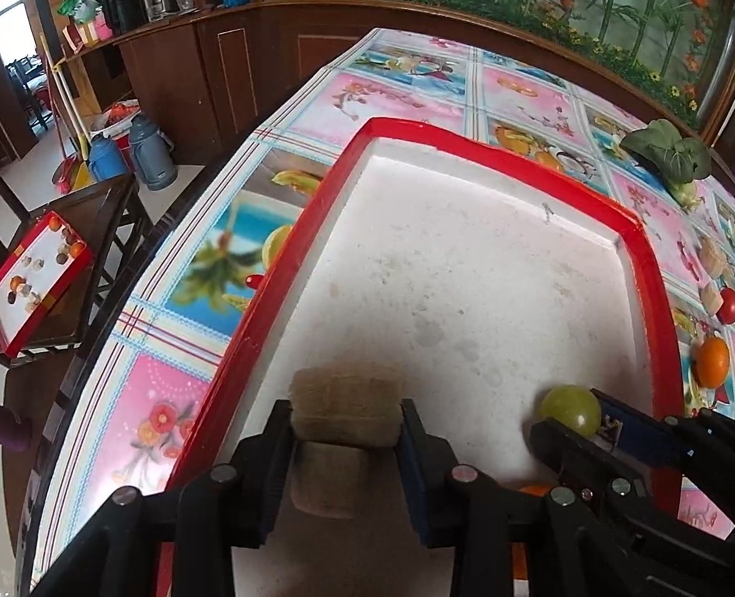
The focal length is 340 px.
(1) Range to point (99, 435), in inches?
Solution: 3.9
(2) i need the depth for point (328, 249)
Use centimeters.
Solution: 16.4
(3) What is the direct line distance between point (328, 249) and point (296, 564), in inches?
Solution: 5.5
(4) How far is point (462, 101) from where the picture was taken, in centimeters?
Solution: 28.2
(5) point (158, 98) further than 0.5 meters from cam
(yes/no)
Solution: Yes.
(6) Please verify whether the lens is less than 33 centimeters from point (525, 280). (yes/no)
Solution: Yes.
